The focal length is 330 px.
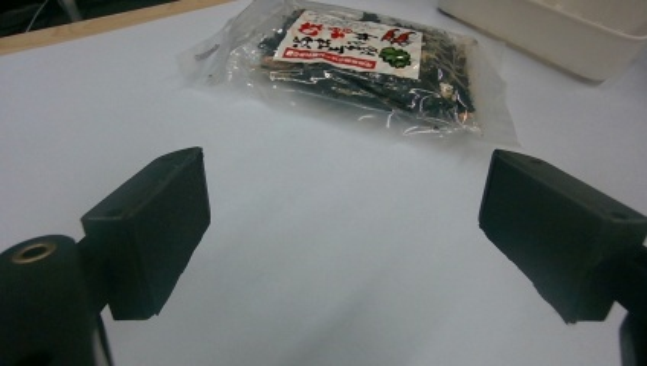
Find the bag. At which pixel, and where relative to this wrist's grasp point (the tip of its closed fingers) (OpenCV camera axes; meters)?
(359, 64), offset (0.024, -0.092, 0.161)

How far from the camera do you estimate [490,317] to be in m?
0.170

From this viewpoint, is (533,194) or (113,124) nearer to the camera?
(533,194)

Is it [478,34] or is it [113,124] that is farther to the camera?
[478,34]

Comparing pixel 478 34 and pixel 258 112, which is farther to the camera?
pixel 478 34

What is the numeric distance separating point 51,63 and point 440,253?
0.335 m

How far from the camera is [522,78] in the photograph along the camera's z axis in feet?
1.101

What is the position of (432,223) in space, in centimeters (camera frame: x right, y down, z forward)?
(6.8, 2.5, 20.5)

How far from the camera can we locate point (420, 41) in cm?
30.2

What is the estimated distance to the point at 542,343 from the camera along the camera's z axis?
165 millimetres

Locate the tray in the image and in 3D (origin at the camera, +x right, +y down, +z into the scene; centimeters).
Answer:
(563, 29), at (23.9, -15.3, 32.6)

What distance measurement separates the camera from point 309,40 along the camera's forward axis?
292mm

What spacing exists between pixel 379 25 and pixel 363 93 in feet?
0.380

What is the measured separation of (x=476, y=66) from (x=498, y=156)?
258 mm

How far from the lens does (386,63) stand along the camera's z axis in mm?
270

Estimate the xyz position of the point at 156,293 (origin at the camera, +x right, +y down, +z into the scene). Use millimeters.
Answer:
(-36, 24, 71)

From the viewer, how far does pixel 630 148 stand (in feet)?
0.913

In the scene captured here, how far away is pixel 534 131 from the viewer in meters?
0.279

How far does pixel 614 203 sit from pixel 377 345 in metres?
0.118
